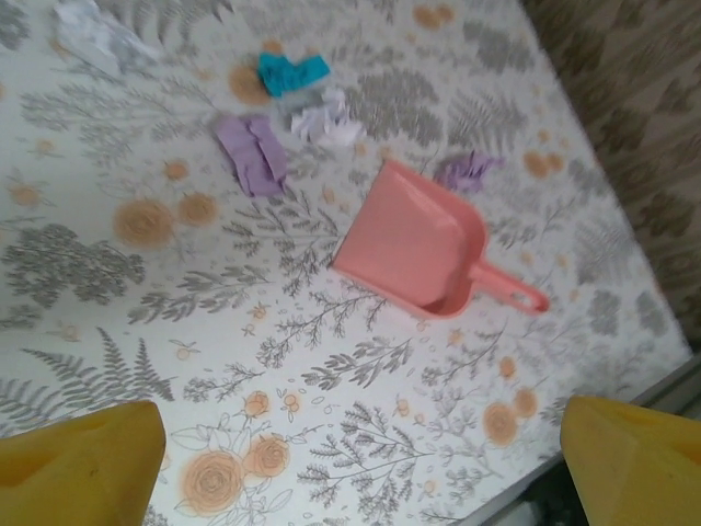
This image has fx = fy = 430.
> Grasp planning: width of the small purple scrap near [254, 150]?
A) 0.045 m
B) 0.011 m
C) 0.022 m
A
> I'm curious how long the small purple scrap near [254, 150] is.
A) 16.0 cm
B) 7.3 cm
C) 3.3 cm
B
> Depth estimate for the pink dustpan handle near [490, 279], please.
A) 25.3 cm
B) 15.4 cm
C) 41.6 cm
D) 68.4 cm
C
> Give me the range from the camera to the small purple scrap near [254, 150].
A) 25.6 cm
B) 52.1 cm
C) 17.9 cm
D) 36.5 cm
D
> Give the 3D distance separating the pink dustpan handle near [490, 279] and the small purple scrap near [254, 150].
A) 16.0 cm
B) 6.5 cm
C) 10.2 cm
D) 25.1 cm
D
